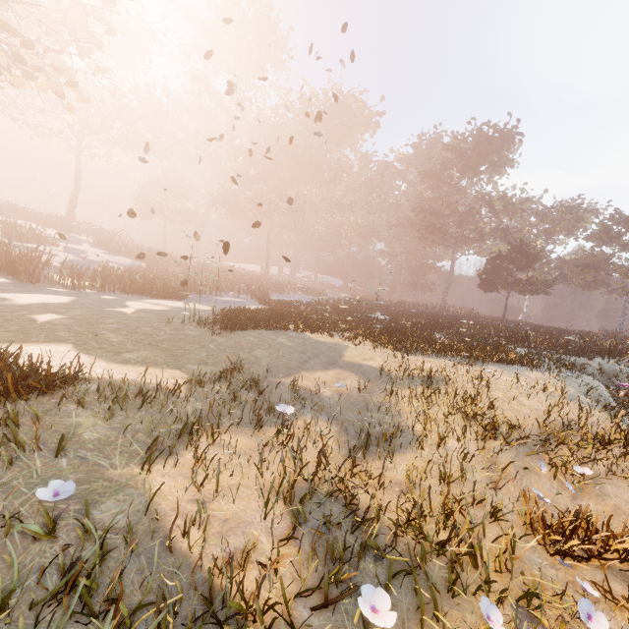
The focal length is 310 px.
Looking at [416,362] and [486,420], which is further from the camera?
[416,362]

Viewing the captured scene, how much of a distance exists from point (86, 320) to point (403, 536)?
409 inches

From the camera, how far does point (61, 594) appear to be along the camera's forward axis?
2172 millimetres

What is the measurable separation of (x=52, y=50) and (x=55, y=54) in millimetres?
829

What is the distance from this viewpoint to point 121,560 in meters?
2.50

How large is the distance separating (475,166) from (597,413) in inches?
1793

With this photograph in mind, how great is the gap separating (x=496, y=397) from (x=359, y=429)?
4261 mm

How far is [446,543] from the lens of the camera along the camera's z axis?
314cm

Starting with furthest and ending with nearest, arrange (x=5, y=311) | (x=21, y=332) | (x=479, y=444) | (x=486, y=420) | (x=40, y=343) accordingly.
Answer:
1. (x=5, y=311)
2. (x=21, y=332)
3. (x=40, y=343)
4. (x=486, y=420)
5. (x=479, y=444)

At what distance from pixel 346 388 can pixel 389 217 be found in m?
62.5

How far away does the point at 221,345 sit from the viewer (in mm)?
9328

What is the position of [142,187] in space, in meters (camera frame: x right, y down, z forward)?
(-26.60, -19.63, 48.50)

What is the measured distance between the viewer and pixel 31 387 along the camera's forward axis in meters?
4.44

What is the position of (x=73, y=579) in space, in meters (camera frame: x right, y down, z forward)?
(-1.57, 1.72, 2.04)

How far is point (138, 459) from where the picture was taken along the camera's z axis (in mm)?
3721

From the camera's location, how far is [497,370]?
1003cm

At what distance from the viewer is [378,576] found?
9.52ft

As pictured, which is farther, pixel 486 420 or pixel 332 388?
pixel 332 388

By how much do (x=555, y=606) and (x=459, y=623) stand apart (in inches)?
51.3

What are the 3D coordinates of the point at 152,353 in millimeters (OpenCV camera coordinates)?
(-3948, 948, 7680)

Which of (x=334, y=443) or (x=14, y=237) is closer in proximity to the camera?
(x=334, y=443)

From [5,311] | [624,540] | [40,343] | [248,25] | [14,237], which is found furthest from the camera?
[248,25]

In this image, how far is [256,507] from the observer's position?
3395 millimetres
